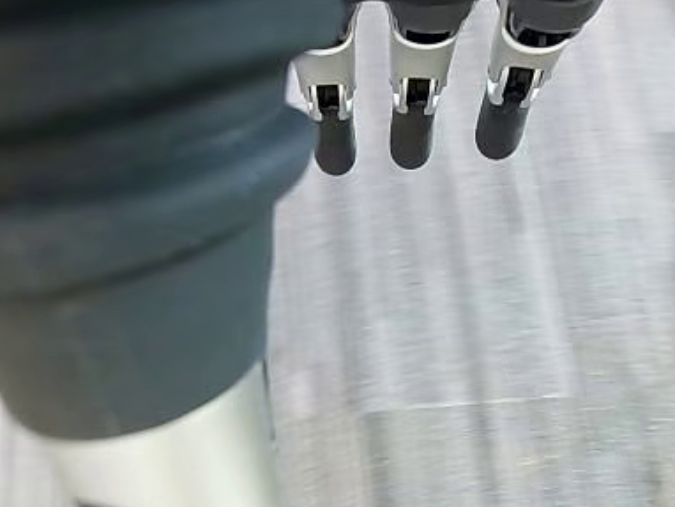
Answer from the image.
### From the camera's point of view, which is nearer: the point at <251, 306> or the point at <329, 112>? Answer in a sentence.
That would be the point at <251, 306>.

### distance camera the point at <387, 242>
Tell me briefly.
About 60.8 cm.

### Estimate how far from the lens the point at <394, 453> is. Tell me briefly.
Maybe 57.2 cm.

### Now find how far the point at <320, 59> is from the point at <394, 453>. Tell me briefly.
51.9 cm

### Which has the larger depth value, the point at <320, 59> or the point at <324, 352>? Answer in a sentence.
That's the point at <324, 352>.

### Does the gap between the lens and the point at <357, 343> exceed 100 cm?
no

